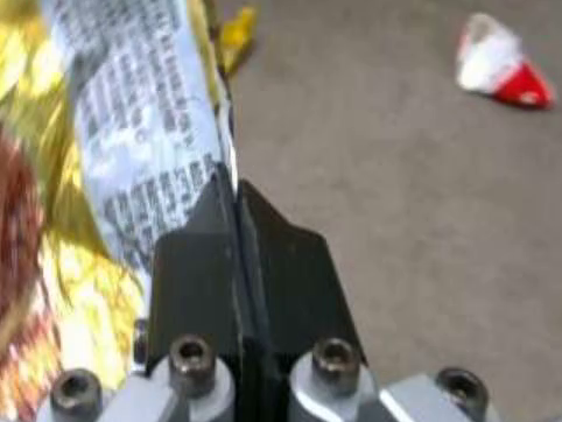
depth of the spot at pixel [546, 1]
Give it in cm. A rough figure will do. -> 113 cm
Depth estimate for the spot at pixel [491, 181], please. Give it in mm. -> 815 mm
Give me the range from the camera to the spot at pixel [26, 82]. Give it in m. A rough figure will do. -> 0.16 m
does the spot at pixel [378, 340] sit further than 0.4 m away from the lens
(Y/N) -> Y
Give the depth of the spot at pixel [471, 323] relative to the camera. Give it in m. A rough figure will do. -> 0.67 m
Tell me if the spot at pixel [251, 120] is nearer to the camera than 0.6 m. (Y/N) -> N
